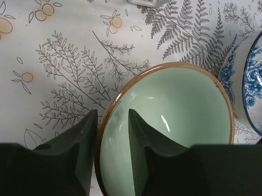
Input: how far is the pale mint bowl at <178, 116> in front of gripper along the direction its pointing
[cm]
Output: Estimated 0.8 cm.
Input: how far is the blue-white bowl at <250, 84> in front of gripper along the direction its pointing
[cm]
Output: Estimated 7.1 cm.
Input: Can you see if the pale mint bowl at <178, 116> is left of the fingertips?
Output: no
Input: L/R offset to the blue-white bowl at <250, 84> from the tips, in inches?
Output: Around 6.8 in right.
